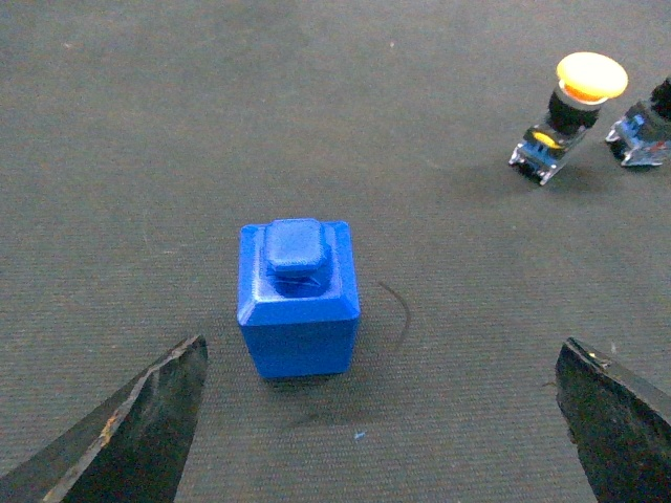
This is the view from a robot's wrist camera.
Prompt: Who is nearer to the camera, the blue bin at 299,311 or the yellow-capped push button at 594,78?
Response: The nearer one is the blue bin.

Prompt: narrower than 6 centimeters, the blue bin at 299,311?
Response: Yep.

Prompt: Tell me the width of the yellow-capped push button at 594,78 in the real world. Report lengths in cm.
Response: About 3.8 centimeters across.

